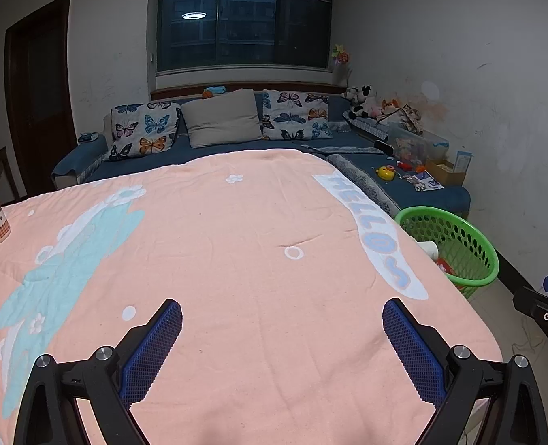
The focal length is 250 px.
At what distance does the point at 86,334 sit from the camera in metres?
0.215

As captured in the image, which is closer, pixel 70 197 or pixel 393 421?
pixel 393 421

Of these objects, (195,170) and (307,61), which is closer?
(195,170)

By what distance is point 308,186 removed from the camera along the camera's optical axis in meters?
0.527

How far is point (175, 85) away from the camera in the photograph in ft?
7.358

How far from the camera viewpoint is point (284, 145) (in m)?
1.809

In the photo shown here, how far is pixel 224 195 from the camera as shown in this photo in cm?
48.3

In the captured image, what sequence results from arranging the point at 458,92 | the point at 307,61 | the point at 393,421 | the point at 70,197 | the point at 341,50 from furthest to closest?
the point at 307,61 > the point at 341,50 > the point at 458,92 > the point at 70,197 > the point at 393,421

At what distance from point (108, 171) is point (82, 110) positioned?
89.6 cm

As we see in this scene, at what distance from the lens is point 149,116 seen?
164.1cm

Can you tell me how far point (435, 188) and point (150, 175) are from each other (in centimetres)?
149.5

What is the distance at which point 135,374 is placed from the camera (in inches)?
2.44

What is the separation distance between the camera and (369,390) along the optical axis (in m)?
0.184

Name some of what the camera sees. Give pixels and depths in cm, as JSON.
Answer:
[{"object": "pink blanket", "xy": [241, 279], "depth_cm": 30.6}]

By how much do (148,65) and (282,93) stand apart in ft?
4.112

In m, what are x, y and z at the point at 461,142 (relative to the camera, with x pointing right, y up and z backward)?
(1.306, 0.575, -1.320)

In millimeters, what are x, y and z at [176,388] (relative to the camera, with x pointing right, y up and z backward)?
(-93, -154, -183)

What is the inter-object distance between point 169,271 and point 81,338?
155 millimetres
